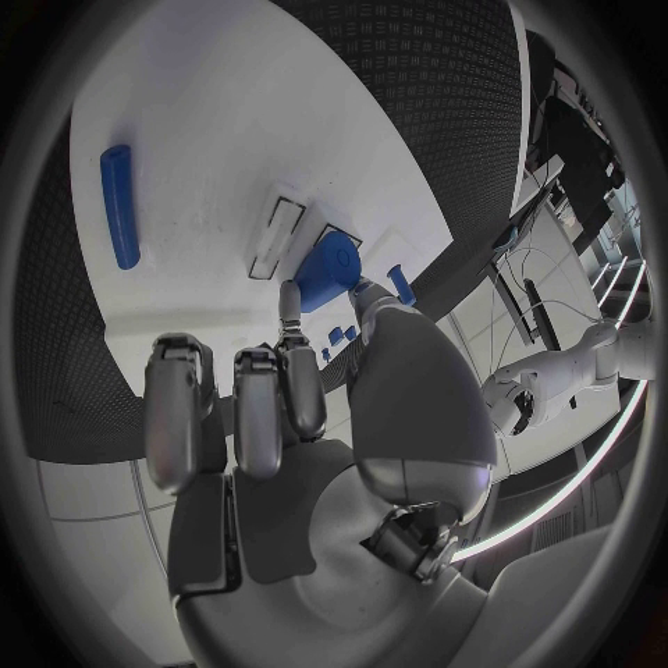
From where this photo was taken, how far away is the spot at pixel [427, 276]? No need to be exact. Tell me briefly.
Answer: Roughly 0.33 meters.
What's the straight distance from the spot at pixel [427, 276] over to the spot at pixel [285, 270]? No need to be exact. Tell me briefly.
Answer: Around 0.30 meters, point to point.
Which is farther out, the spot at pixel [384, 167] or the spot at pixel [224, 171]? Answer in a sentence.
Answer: The spot at pixel [384, 167] lies farther out.
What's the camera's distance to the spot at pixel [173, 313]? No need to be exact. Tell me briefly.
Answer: 0.12 meters from the camera.
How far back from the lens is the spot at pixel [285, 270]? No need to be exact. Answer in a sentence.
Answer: It's 0.14 meters away.
